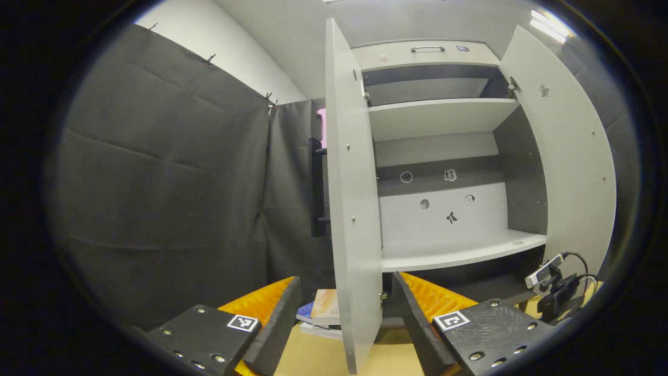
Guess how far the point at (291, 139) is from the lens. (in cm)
124.7
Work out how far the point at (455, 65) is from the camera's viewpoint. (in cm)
43.4
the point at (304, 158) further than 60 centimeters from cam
Yes
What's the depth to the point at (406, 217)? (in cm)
68.2
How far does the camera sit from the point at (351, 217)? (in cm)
24.2
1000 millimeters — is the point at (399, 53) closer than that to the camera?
Yes
